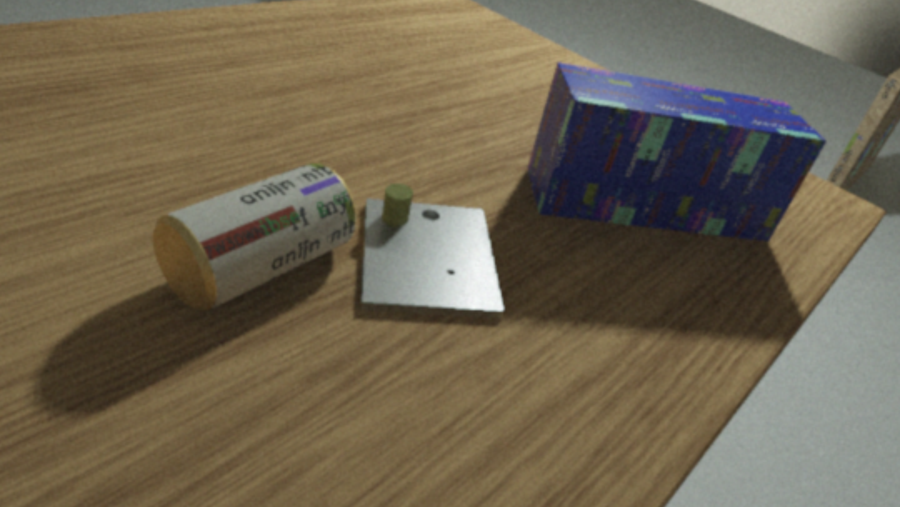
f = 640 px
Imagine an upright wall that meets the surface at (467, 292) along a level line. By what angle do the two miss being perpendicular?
About 0 deg
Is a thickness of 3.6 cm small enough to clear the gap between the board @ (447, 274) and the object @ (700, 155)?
Yes
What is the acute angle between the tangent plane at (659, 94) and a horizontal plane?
About 0 deg
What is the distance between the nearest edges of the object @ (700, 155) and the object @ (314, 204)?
About 18.7 cm
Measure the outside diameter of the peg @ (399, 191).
About 2.3 cm
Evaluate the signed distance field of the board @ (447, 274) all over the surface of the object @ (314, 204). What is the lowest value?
About 1.4 cm
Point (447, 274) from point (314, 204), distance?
About 11.4 cm
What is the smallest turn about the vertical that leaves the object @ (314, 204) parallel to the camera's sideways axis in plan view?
About 49 deg
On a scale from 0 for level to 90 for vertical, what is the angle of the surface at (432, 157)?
About 0 deg
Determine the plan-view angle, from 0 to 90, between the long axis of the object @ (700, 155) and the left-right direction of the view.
About 3 deg
